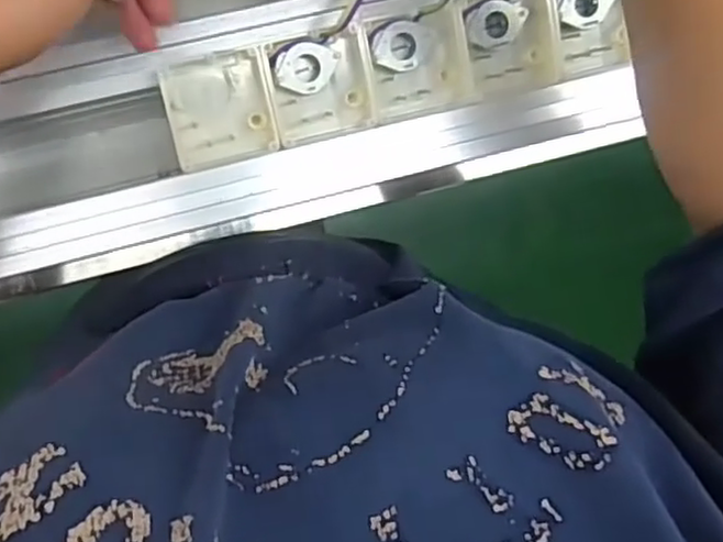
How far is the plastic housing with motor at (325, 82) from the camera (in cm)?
37.0
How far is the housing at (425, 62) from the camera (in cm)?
37.5
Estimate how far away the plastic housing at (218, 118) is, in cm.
36.5
